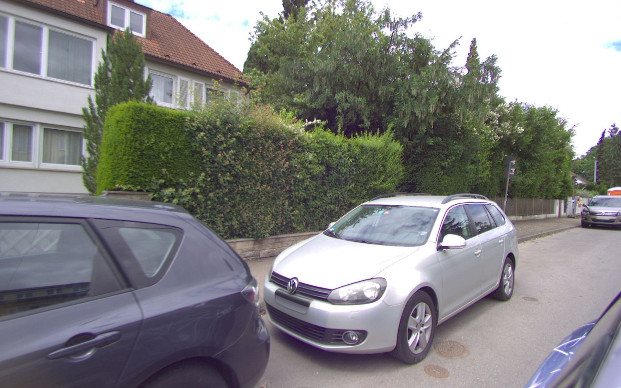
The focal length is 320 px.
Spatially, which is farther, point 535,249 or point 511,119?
point 511,119

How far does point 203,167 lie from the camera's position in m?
5.48

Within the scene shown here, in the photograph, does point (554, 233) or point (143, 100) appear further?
point (554, 233)

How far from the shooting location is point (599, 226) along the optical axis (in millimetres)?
15820

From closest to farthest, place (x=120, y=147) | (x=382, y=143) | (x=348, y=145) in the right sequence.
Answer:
1. (x=120, y=147)
2. (x=348, y=145)
3. (x=382, y=143)

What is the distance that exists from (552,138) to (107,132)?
19.3m

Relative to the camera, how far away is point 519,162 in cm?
1447

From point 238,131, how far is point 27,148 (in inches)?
356

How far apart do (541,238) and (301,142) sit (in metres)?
9.59

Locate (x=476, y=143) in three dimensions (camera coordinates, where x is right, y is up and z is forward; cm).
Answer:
(616, 163, 1162)

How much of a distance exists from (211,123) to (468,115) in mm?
10070

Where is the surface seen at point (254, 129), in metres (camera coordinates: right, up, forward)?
(-0.98, 1.10, 6.02)

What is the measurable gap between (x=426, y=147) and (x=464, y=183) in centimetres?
225

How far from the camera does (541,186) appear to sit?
18960 millimetres

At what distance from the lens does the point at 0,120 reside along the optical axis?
976 cm

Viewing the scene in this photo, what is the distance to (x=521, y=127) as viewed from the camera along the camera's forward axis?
12.9 metres

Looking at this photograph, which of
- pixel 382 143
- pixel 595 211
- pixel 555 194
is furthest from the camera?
pixel 555 194

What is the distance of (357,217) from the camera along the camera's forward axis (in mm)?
4400

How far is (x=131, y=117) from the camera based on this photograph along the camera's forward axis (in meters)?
4.72

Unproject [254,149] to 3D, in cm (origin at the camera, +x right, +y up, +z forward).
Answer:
(-98, 73, 603)

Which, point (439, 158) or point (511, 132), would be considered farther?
point (511, 132)

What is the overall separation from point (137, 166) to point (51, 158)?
8.45 m

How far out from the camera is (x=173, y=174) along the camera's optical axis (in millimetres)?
5160
